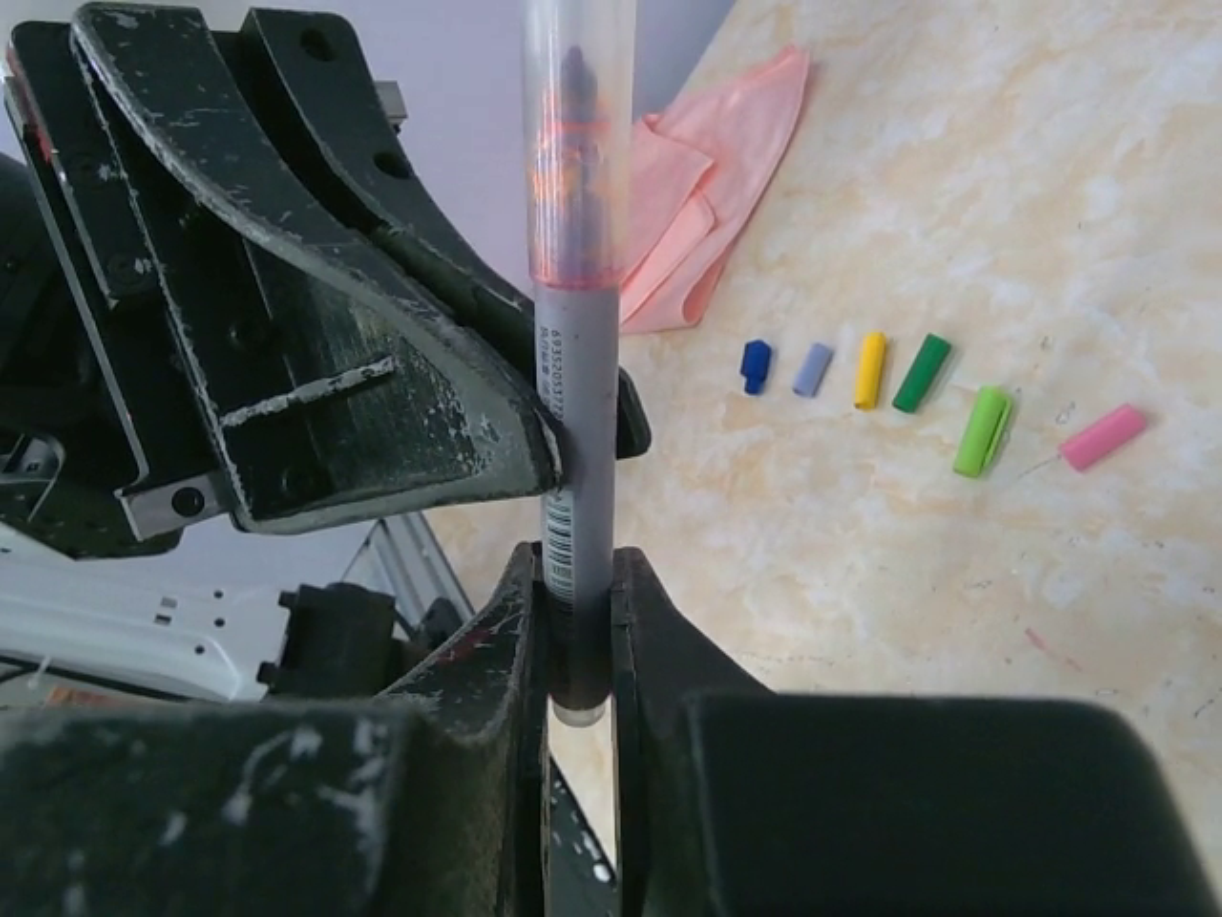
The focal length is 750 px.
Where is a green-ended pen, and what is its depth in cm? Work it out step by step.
Position in the image: (990, 411)
Opposite edges: (968, 477), (1000, 389)
Apparent size = √((1000 − 968)² + (477 − 389)²) = 94 px
Physical size ≈ 4.3 cm
Distance from the camera = focal length × physical size / apparent size = 750 × 4.3 / 94 = 34.3 cm
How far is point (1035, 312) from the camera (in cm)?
34.7
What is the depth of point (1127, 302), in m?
0.32
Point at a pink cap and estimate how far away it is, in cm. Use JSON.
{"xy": [1121, 425], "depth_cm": 29.2}
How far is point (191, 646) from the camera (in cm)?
43.7
